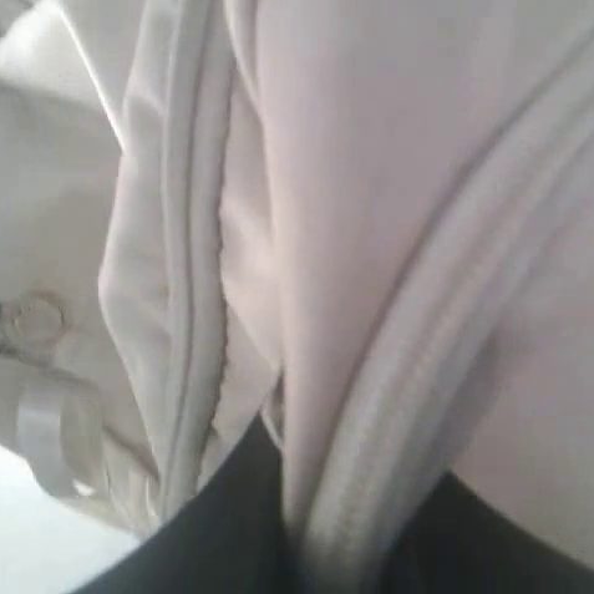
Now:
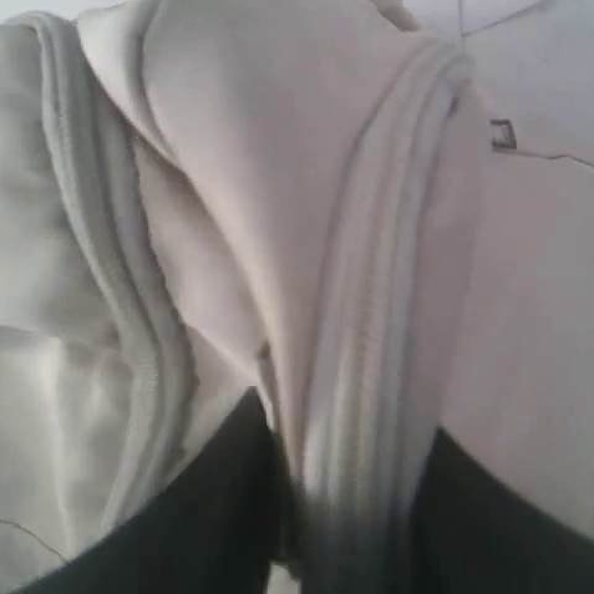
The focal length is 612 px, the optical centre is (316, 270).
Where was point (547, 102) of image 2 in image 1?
out of view
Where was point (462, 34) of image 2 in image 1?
out of view
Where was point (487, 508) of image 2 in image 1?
on the gripper
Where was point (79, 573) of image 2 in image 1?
on the gripper
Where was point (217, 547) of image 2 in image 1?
on the gripper
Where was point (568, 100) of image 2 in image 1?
out of view
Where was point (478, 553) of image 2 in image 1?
on the gripper
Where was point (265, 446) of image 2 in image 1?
on the gripper
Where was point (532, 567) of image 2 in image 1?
on the gripper
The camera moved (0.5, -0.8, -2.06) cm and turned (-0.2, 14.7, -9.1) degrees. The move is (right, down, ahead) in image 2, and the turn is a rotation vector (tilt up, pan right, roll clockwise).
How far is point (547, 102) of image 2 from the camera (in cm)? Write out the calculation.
Match in image 1: out of view, so can't triangulate
Estimated depth ≈ 29.4 cm
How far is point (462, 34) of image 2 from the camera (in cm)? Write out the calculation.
Match in image 1: out of view, so can't triangulate
Estimated depth ≈ 32.4 cm
